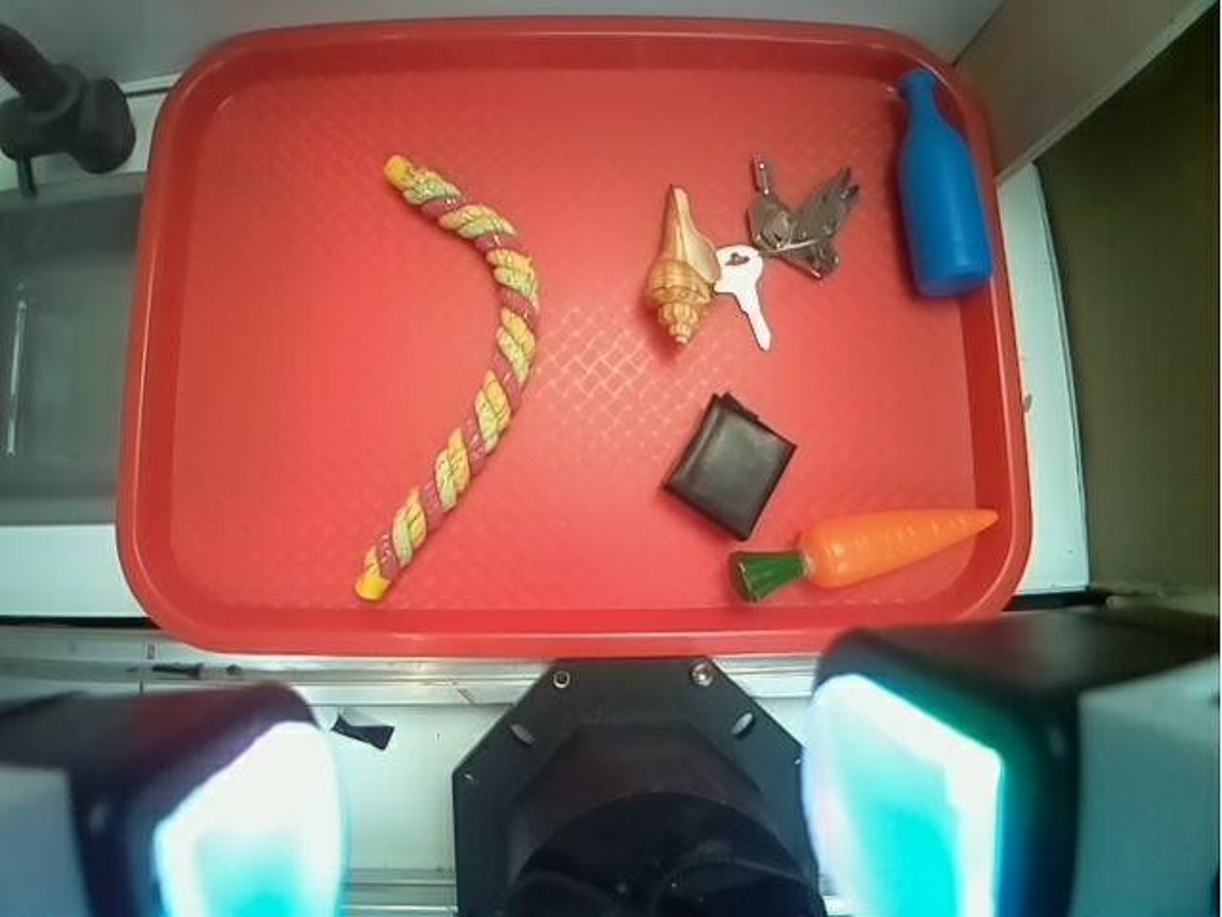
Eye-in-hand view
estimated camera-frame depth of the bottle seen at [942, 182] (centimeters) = 28.2
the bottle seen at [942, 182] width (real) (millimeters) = 35
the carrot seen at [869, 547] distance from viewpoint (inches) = 10.3
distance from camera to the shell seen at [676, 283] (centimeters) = 26.2
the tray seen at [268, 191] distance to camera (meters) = 0.298
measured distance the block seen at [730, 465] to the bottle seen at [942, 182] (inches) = 6.7
